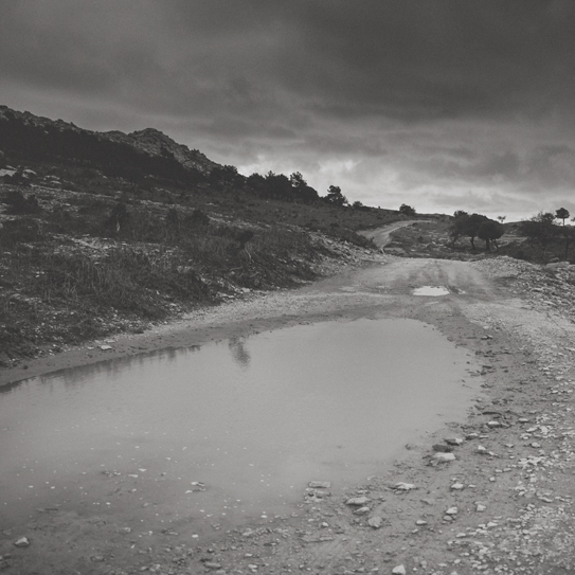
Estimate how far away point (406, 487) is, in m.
6.824
